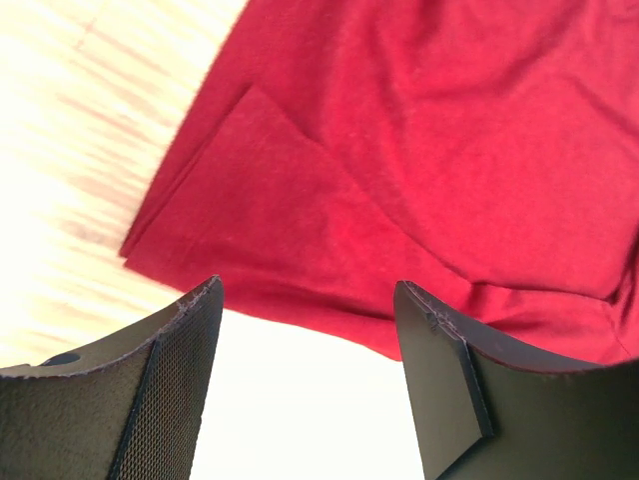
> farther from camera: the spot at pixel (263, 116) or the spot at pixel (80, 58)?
spot at pixel (263, 116)
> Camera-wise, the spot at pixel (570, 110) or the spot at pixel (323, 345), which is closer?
spot at pixel (323, 345)
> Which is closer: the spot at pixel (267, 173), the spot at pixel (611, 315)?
spot at pixel (267, 173)
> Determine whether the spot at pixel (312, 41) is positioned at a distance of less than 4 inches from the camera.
No
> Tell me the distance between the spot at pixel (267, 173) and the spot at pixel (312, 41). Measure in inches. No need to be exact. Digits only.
3
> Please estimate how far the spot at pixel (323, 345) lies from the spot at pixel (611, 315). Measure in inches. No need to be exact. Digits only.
11
